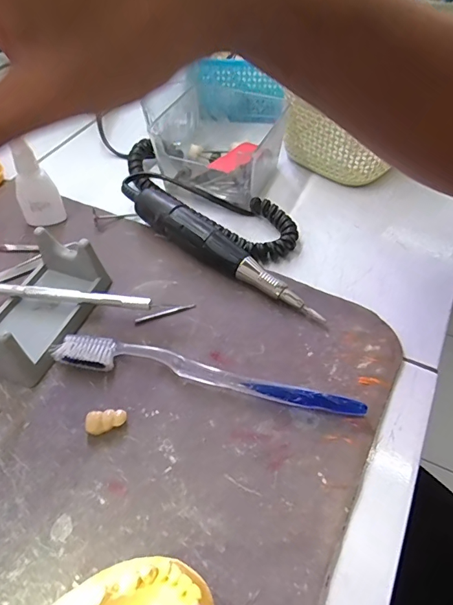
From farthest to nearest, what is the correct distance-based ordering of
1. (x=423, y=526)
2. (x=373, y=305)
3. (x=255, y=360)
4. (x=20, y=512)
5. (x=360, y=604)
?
(x=423, y=526), (x=373, y=305), (x=255, y=360), (x=20, y=512), (x=360, y=604)

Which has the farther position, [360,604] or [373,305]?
[373,305]

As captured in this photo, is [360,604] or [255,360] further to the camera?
[255,360]

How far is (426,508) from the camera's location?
18.80 inches

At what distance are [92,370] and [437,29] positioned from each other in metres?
0.252

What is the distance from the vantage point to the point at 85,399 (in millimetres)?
263

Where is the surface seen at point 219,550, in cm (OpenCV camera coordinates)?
(-0.3, 12.0, 21.1)

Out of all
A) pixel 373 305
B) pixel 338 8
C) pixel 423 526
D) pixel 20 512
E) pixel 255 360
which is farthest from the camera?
pixel 423 526

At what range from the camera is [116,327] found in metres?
0.301

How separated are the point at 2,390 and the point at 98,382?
0.058 meters

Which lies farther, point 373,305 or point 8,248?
point 8,248

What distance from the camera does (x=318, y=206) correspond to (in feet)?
1.252

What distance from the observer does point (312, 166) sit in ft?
1.337

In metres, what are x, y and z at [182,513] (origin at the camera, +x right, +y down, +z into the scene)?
(-0.023, 0.107, 0.222)

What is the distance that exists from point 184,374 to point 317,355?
0.283 feet

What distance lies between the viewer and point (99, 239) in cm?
35.9

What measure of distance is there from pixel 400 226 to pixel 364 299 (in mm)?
94

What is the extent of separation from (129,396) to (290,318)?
0.120 metres

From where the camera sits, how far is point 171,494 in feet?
0.746

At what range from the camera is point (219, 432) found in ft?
0.817

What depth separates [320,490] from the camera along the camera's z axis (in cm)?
22.8

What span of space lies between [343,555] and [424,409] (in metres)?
0.099

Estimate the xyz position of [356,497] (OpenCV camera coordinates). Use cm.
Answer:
(6.7, 10.1, 22.6)
